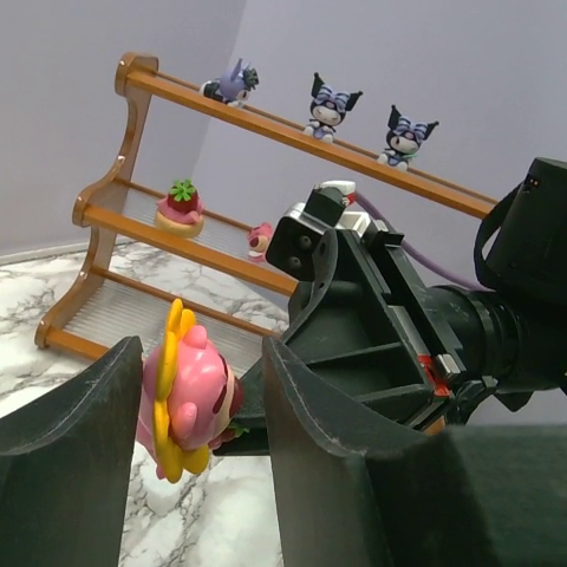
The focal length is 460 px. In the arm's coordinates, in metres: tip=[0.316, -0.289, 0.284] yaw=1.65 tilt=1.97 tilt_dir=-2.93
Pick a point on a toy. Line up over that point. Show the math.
Toy: at (188, 396)
Where the gripper would land: (203, 347)
Error right in the image ≈ -0.001 m
Error up in the image ≈ -0.018 m
Image right, in the arm's axes = (cos(yaw), sin(yaw)) = (cos(1.65), sin(1.65)) = (-0.079, 0.997)
Image up, in the arm's axes = (-sin(yaw), cos(yaw)) = (-0.997, -0.079)
Move = error right × image right + error up × image up = -0.001 × (-0.079, 0.997) + (-0.018) × (-0.997, -0.079) = (0.018, 0.000) m
Target = tip + move = (0.316, -0.289) + (0.018, 0.000) = (0.334, -0.289) m
Distance to move = √(0.018² + 0.000²) = 0.018 m
Lined up before the move (within 0.02 m)? 0.018 < 0.02, so yes
